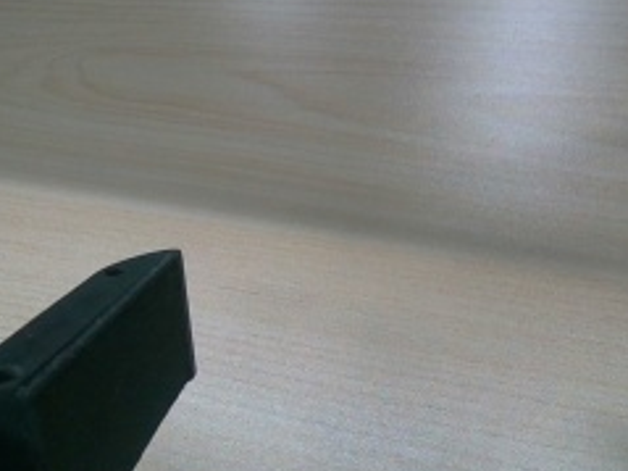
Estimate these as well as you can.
Camera distance of the surface at column 618, row 351? -> 5.4 in
how much deeper in the frame is the surface at column 14, row 185 than the surface at column 521, row 198 -> 1.9 in
How far does the surface at column 390, row 332 lie from the point of view of this shot? -> 6.1 in
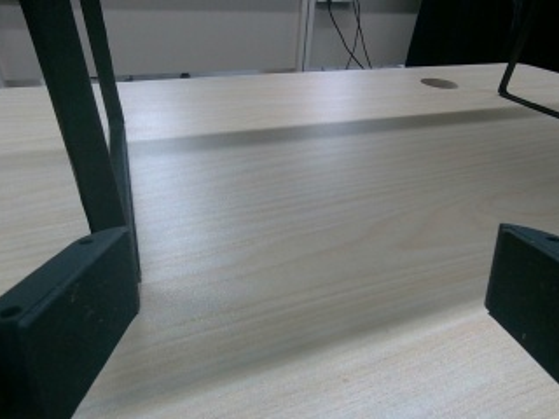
Camera distance of the surface at column 324, row 93? -> 15.2 in
how much deeper in the frame is the surface at column 280, row 79 than the surface at column 70, row 222 -> 9.4 in
How far does the surface at column 159, row 159 lie from the point of view of this shot? -> 9.7 in
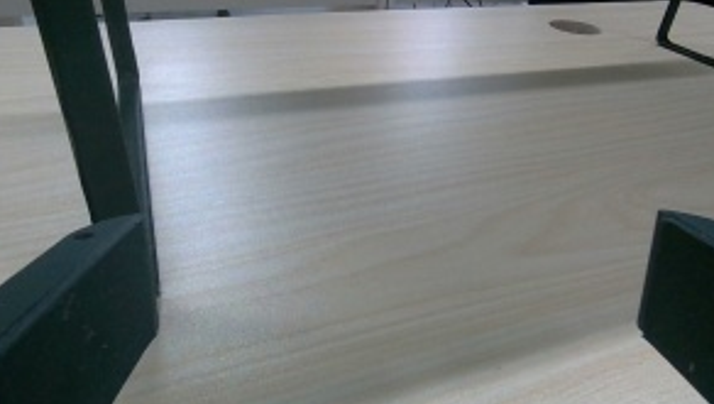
Camera distance of the surface at column 429, row 59? -> 13.9 in
how much deeper in the frame is the surface at column 407, row 160 than the surface at column 50, row 226 -> 1.9 in
How far does the surface at column 627, row 383 lie from the point of view of this shot? -> 5.5 in
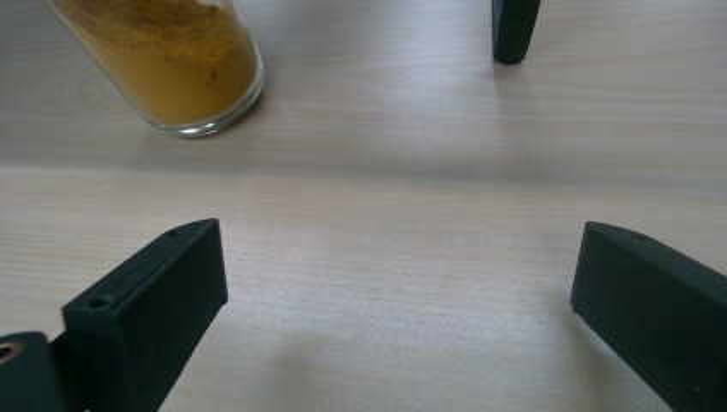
Camera distance of the surface at column 479, row 316? -> 5.4 in
how much deeper in the frame is the surface at column 468, row 26 than the surface at column 438, row 199 -> 2.4 in
How far does the surface at column 472, row 115 lie from the point of view of this shot? -> 7.5 in
